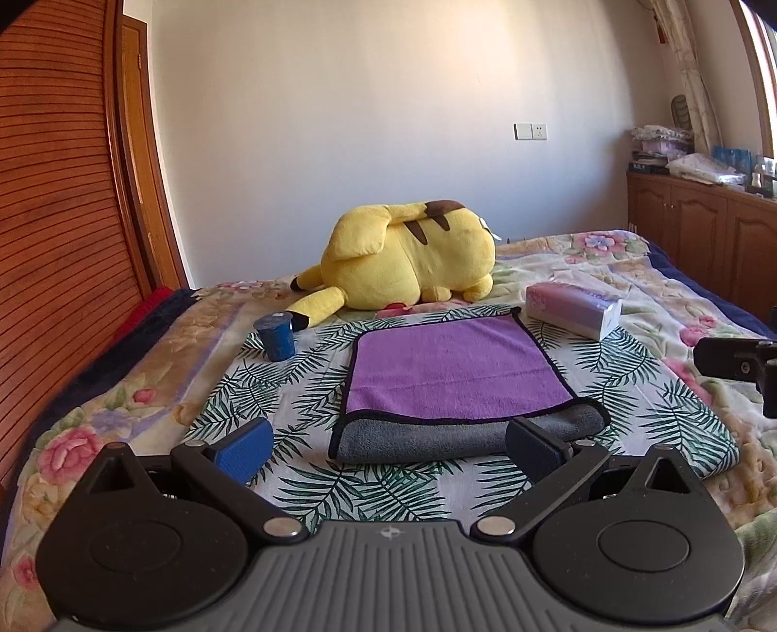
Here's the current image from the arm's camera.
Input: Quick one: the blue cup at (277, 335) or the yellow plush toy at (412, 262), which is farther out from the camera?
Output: the yellow plush toy
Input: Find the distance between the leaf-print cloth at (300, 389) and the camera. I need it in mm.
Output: about 488 mm
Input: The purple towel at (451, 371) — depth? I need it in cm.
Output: about 47.3 cm
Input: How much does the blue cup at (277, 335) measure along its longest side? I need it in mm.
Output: about 79 mm
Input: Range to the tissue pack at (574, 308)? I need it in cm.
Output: about 51.1 cm
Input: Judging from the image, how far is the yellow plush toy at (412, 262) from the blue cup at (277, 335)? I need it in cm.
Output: about 32.4 cm
